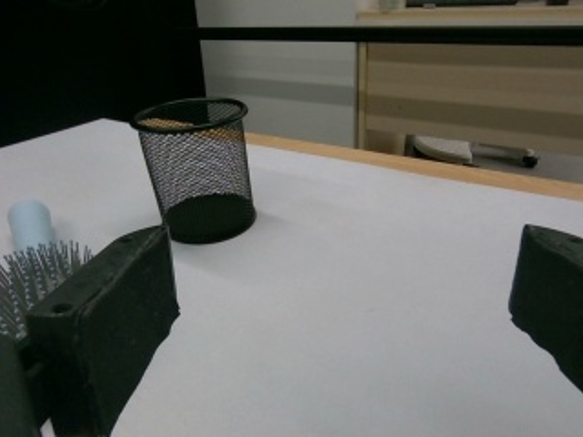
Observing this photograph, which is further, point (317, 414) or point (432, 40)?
point (432, 40)

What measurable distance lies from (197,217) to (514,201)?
284mm

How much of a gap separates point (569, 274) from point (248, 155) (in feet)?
1.467

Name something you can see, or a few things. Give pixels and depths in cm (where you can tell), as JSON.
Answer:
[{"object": "mesh cup", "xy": [195, 168]}, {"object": "bristles", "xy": [19, 288], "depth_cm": 22.2}]

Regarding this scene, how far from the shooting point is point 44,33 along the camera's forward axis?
1.359 meters

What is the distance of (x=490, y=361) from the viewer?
0.204 m

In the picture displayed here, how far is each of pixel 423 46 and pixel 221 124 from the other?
124.2cm

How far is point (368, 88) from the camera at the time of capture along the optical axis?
1.485 meters

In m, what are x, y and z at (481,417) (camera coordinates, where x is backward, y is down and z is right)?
(-0.177, 0.092, 0.087)

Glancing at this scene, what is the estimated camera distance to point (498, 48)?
118.8 centimetres

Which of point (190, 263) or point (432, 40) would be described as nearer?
point (190, 263)

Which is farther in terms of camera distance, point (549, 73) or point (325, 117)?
point (325, 117)

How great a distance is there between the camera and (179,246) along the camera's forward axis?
0.324 m

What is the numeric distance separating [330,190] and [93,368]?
347mm

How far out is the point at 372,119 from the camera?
154.0 cm

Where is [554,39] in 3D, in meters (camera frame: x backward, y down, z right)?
(-0.869, -0.408, 0.598)

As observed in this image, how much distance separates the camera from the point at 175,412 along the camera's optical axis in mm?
191

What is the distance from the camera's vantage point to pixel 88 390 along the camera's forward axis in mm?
64
